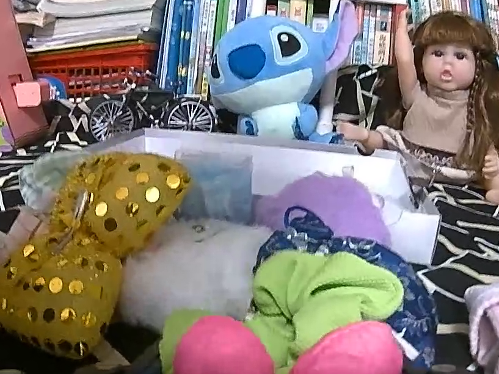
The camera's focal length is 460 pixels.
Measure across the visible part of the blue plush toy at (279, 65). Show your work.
Physical size ≈ 14.7 cm
Endpoints: (211, 59), (331, 71)
Apparent size = sqrt((331 - 211)^2 + (71 - 59)^2) = 121 px
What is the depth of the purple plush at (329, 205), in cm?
27.6
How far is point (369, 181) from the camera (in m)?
0.491
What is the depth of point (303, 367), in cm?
11.9
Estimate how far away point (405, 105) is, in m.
0.568
